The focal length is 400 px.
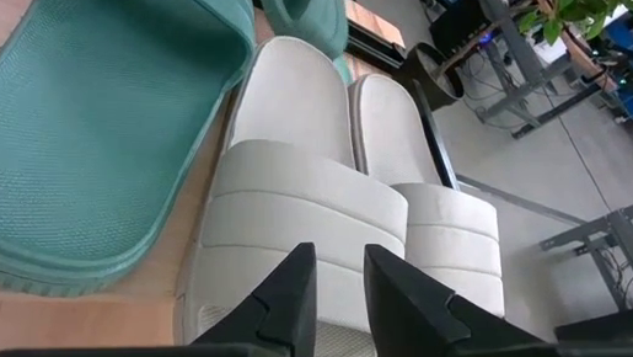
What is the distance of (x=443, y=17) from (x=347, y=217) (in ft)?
13.901

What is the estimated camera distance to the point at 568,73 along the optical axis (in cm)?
351.8

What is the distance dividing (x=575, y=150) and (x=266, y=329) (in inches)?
205.86

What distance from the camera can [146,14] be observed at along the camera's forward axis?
0.653 feet

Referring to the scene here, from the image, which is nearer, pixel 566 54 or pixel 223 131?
pixel 223 131

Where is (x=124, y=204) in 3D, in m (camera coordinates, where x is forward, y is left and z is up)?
(0.153, 0.074, -0.010)

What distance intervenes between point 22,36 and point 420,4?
4601 mm

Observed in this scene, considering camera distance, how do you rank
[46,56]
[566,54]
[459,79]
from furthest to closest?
[566,54], [459,79], [46,56]

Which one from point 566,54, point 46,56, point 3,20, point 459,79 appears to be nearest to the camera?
point 46,56

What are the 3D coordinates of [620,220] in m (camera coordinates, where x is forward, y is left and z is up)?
(2.873, -2.182, -0.306)

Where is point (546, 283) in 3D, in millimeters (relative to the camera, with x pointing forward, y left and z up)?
(2767, -1598, -732)

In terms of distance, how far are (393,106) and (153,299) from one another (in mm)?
236

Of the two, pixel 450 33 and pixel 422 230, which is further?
pixel 450 33

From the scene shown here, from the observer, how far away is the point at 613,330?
2.232m

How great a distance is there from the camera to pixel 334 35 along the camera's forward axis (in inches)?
16.73

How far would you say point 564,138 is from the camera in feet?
14.441

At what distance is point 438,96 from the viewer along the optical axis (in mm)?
647

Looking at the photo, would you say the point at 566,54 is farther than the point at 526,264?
Yes

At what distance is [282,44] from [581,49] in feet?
12.510

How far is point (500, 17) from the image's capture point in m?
3.579

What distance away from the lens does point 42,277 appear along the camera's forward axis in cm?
12.5

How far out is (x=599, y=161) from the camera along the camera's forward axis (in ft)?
14.926

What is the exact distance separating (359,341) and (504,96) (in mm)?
3978
